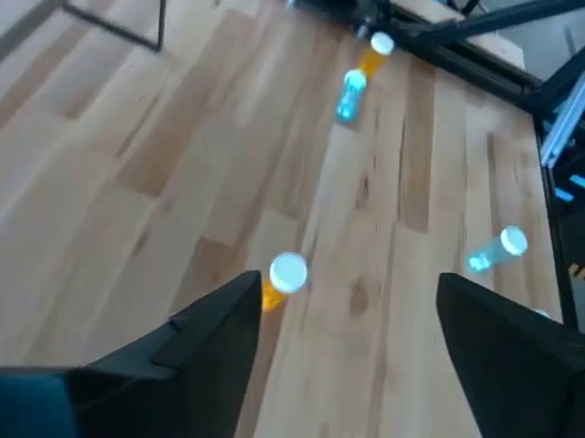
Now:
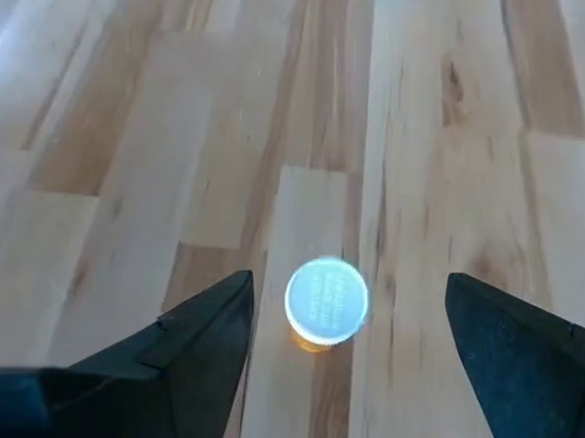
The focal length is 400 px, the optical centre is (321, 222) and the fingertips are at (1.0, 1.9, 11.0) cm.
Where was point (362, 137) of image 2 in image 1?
[310, 203]
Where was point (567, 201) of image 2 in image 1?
[408, 265]
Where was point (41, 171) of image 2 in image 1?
[125, 174]
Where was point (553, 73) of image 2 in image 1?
[418, 195]
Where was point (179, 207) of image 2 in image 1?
[203, 216]
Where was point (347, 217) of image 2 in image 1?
[294, 245]
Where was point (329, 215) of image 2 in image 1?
[284, 241]
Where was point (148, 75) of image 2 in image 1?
[196, 133]
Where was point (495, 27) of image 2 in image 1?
[395, 162]
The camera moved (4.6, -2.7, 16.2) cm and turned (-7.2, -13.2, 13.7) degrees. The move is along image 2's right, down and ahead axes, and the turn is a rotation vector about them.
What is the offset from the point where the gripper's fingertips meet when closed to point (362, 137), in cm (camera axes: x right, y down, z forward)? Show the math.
Match in image 1: (310, 203)
Lens distortion: small, but the parallax is too slight for a reliable depth
Depth by eye ≈ 22.4 cm
Right of the camera = (x - centre x) · depth / focal length = (362 - 321) · 22.4 / 400 = 2.3 cm
Down from the camera = (y - centre y) · depth / focal length = (137 - 222) · 22.4 / 400 = -4.8 cm
From the fingertips = (right, down, depth) - fingertips = (2.3, -4.8, 22.4) - (1.0, 1.9, 11.0) = (1.3, -6.7, 11.4) cm
Between the fingers? no
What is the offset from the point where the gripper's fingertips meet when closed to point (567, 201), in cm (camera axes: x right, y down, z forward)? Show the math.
Match in image 1: (408, 265)
Lens distortion: too large to triangulate
Depth by eye ≈ 21.7 cm
Right of the camera ≈ 13.5 cm
Down from the camera ≈ -1.2 cm
From the fingertips = (right, down, depth) - fingertips = (13.5, -1.2, 21.7) - (1.0, 1.9, 11.0) = (12.5, -3.1, 10.7) cm
Between the fingers? no
